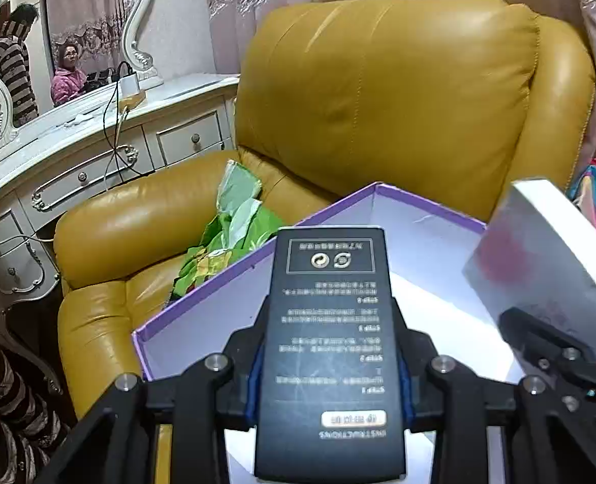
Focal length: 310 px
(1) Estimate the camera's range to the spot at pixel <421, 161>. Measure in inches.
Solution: Depth: 14.2 in.
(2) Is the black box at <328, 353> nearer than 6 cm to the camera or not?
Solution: no
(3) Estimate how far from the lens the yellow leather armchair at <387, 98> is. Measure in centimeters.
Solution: Depth: 36.7 cm.
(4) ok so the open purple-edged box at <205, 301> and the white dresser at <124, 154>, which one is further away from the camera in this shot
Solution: The white dresser is farther.
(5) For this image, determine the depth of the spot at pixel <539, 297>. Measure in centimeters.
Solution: Looks like 10.2 cm.
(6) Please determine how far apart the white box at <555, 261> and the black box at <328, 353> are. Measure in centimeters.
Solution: roughly 9.6 cm
